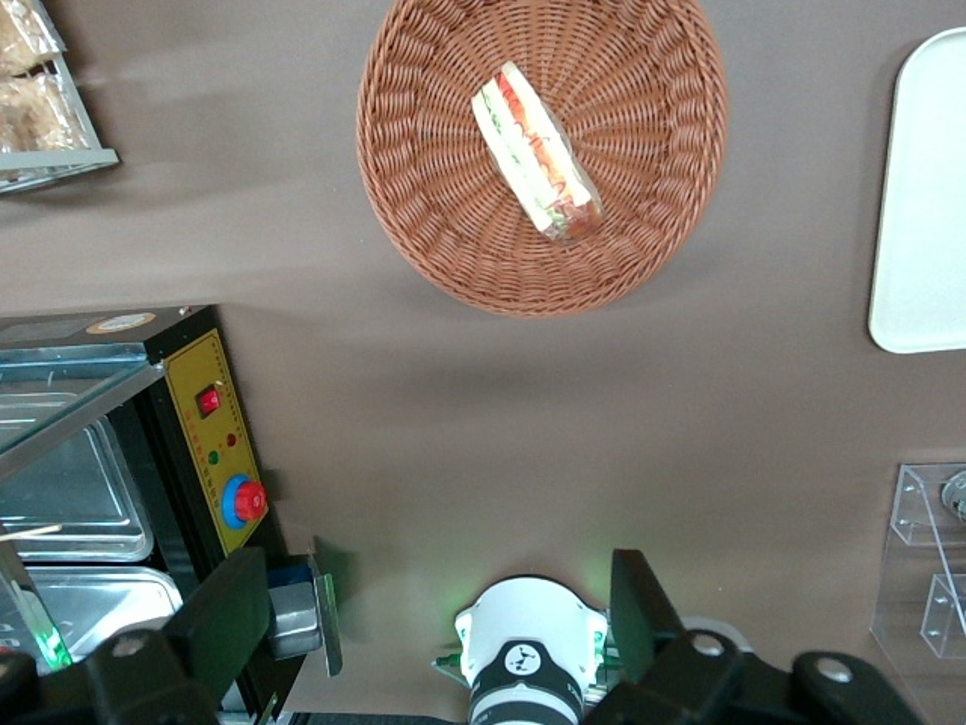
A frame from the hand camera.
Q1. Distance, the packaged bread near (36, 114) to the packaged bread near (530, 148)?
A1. Close to 0.445 m.

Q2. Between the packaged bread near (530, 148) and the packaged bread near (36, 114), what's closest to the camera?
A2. The packaged bread near (530, 148), it seems.

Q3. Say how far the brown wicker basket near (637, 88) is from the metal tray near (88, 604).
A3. It comes to 0.753 m.

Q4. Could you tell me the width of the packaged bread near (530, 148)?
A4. Looks like 0.054 m.

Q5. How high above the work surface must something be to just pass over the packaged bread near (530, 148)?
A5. Its top is 0.127 m up.

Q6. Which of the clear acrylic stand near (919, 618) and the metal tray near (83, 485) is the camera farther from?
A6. I think the clear acrylic stand.

